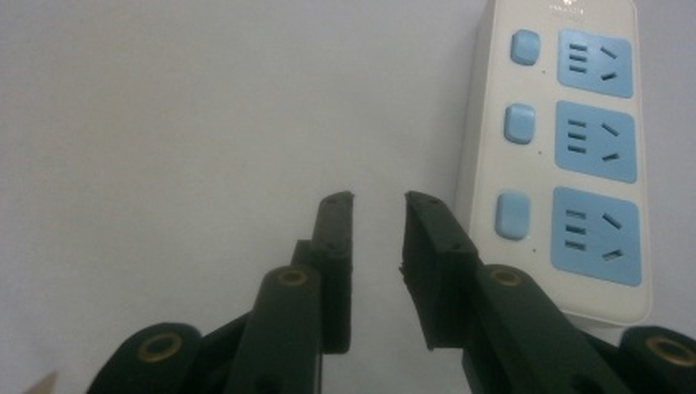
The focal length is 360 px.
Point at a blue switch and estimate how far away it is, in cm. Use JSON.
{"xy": [526, 48], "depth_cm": 16.4}
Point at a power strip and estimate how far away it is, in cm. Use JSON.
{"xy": [552, 206], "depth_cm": 14.1}
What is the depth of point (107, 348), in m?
0.146
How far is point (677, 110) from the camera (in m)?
0.193
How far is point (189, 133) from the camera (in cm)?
17.8
